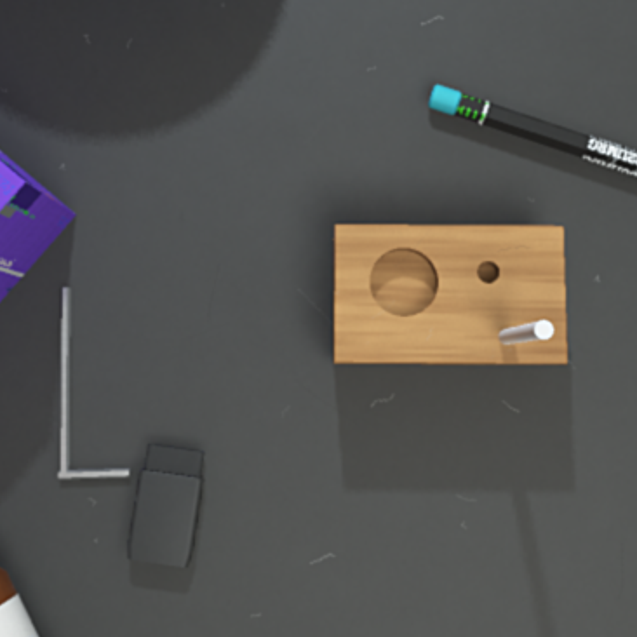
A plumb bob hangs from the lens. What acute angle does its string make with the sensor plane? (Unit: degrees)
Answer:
87°
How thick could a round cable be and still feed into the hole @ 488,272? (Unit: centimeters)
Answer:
0.9 cm
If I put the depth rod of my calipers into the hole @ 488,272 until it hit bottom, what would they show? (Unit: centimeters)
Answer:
0.8 cm
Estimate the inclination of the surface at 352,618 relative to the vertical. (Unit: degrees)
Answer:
90°
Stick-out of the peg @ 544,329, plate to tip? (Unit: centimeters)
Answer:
6.8 cm
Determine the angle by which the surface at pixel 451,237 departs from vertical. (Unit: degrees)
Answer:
90°
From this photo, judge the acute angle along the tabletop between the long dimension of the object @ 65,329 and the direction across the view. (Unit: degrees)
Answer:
88°
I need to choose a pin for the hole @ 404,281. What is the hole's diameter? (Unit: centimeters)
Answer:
2.8 cm
